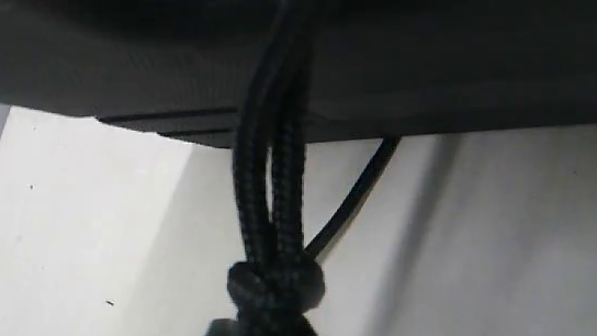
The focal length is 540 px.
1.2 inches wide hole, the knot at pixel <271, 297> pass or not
yes
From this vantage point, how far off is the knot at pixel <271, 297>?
11.4 centimeters
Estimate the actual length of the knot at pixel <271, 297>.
2.1 centimeters
